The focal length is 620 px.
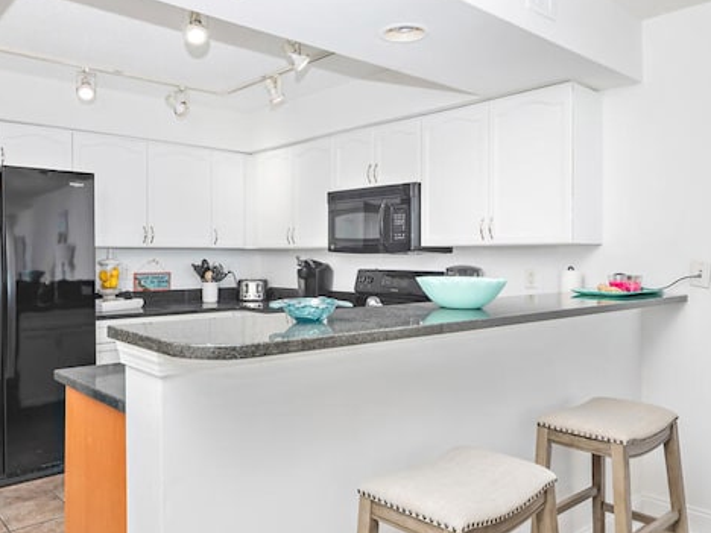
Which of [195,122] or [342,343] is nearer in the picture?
[342,343]

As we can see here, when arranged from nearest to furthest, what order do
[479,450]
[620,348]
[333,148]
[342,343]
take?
[342,343], [479,450], [620,348], [333,148]

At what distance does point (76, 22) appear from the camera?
9.61ft

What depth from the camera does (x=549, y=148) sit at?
3.12m

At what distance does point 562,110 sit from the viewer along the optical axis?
3068mm

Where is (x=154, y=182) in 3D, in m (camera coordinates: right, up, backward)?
(-1.43, 0.59, -4.35)

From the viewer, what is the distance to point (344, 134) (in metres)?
4.22

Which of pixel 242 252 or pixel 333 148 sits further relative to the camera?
pixel 242 252

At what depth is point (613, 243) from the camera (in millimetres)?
3214

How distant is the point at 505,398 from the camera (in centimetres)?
228

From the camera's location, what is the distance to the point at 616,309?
2404 millimetres

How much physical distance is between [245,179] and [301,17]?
2.85m

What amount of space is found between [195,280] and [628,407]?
11.6ft

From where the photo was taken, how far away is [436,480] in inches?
60.4

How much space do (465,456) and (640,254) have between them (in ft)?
6.04

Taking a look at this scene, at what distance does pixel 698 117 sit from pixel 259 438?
8.29 ft

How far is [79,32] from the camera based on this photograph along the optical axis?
3057 mm

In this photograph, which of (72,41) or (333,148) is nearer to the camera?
(72,41)

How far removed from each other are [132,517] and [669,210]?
2.69 metres

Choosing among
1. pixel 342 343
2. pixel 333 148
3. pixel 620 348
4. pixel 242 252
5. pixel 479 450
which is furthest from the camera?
pixel 242 252

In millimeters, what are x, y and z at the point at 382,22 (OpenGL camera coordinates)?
(91, 864, -2235)

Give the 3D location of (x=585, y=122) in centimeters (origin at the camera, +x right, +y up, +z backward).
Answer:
(111, 70, -312)

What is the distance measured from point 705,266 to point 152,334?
258 cm
